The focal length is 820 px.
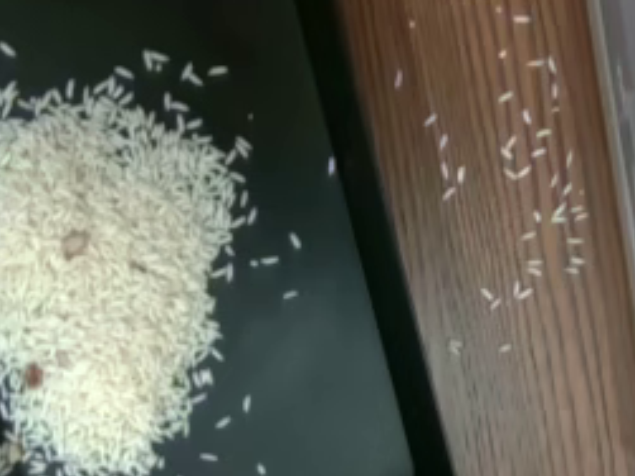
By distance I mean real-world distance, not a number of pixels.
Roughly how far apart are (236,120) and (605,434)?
204 millimetres

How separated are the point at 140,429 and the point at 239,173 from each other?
0.107 m

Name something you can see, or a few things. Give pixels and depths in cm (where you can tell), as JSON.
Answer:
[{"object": "clear tub", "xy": [628, 148]}, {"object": "black tray", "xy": [400, 426], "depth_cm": 33.6}]

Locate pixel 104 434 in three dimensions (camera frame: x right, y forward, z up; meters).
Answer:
(-0.083, 0.323, -0.077)

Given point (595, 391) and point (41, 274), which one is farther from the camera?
point (595, 391)

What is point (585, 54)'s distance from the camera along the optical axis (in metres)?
0.331

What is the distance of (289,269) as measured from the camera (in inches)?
12.82

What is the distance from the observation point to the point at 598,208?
0.336m

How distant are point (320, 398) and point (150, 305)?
0.077 m

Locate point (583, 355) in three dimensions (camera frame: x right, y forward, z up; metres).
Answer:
(0.113, 0.340, -0.050)

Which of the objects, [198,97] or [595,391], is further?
[595,391]

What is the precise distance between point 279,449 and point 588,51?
0.667 feet

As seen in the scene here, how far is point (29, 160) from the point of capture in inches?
12.30

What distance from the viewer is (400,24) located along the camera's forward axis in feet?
1.061

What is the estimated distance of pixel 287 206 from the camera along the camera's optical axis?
1.061 ft

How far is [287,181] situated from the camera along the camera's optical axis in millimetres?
323

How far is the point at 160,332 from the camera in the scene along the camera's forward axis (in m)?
0.322
